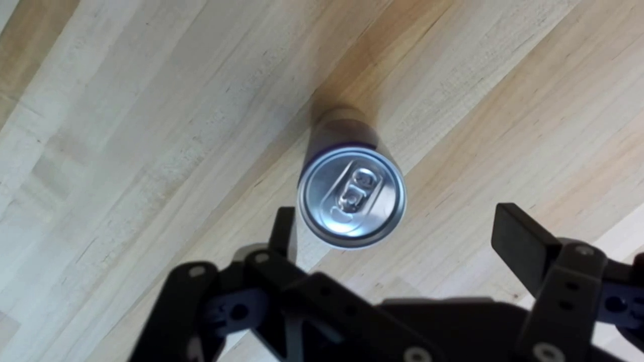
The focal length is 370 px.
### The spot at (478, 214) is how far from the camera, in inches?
13 in

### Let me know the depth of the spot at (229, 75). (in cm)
28 cm

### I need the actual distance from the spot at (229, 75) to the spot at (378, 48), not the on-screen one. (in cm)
11 cm

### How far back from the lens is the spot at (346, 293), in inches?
4 in

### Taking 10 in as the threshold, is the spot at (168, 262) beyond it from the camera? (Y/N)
Y

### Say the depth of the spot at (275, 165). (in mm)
305 mm

